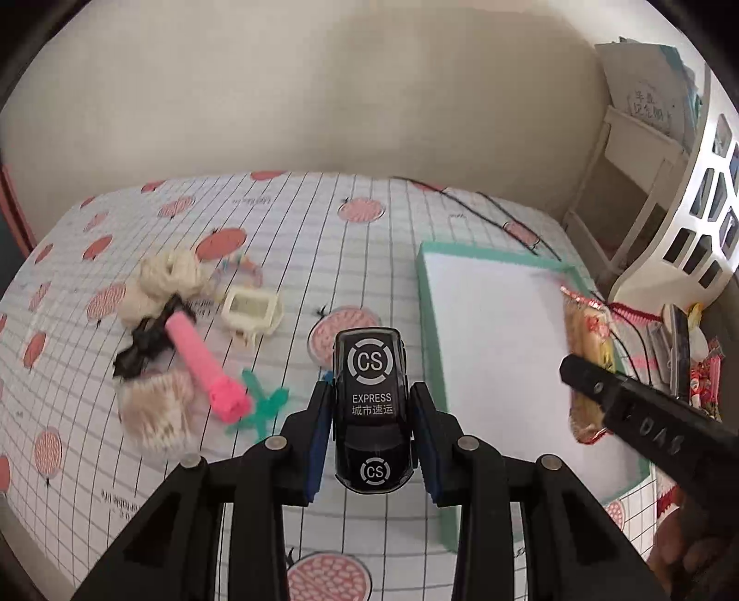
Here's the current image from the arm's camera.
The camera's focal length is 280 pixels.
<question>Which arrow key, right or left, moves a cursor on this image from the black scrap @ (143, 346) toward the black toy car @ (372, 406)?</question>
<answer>Right</answer>
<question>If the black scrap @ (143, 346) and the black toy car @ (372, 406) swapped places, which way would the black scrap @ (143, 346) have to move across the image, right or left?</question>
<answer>Right</answer>
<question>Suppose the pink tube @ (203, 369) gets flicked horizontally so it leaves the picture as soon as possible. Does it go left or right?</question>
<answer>Left</answer>
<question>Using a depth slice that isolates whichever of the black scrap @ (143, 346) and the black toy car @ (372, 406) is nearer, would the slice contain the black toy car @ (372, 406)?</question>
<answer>Yes</answer>
